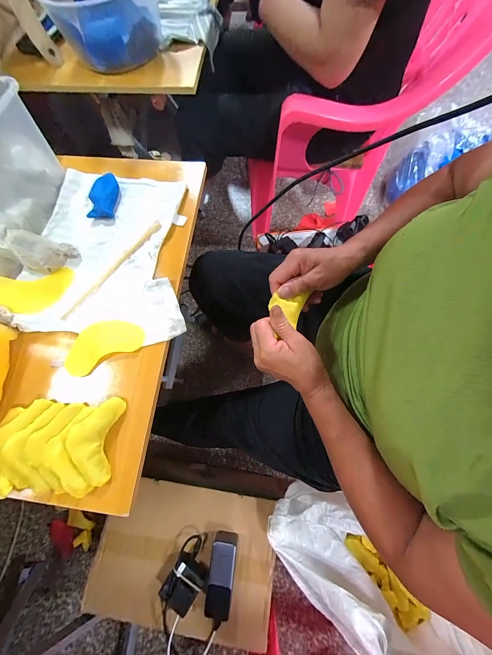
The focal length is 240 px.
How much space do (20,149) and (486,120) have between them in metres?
1.807

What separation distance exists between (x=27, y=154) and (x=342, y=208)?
0.995 m

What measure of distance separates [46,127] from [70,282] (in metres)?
0.579

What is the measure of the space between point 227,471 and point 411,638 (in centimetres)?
44.5

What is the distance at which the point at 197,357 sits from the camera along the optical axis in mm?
854

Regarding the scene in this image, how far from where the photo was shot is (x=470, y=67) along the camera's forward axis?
16.56 inches

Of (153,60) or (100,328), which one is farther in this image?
(153,60)

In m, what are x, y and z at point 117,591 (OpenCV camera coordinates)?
(-0.284, 0.588, 0.530)

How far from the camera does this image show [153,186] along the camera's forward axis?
459mm

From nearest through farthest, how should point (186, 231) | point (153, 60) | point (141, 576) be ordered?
point (186, 231) < point (153, 60) < point (141, 576)

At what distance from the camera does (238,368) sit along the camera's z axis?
867 millimetres

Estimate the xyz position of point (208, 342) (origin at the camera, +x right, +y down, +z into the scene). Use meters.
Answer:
(-0.139, 0.057, 0.884)

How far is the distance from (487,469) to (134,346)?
0.394m

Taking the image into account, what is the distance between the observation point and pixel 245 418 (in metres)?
0.771

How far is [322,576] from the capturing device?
1.568ft

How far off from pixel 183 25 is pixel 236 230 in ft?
1.787

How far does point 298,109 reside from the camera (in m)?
0.489

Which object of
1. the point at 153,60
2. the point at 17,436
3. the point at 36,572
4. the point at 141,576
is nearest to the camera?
the point at 17,436

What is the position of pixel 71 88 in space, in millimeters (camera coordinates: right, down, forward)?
(-359, -492, 490)

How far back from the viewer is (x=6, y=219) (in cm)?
38.1

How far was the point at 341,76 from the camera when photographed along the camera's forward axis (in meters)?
0.464

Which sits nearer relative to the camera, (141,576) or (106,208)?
(106,208)
